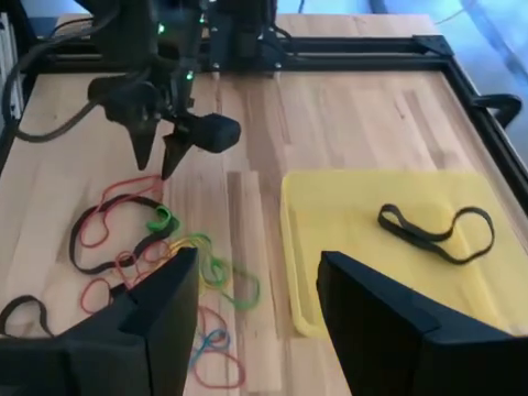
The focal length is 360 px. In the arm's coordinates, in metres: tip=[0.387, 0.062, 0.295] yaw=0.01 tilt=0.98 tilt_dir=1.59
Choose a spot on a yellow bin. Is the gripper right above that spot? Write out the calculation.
Yellow bin: at (492, 287)
Where the gripper would land: (243, 394)
Offset right in the picture: about 0.298 m
Offset up in the picture: about 0.111 m
Picture right, in the arm's axes = (cos(yaw), sin(yaw)) = (cos(0.01), sin(0.01)) = (1.000, 0.010)
Picture up, in the arm's axes = (-sin(yaw), cos(yaw)) = (-0.010, 1.000)
Move = offset right * picture right + offset up * picture up = 0.298 * (1.000, 0.010) + 0.111 * (-0.010, 1.000) = (0.297, 0.114) m
New position = tip + move = (0.387, 0.062) + (0.297, 0.114) = (0.684, 0.176) m
Distance to move = sqrt(0.297^2 + 0.114^2) = 0.318 m
Lined up (within 0.02 m)? 0.318 >= 0.02, so no
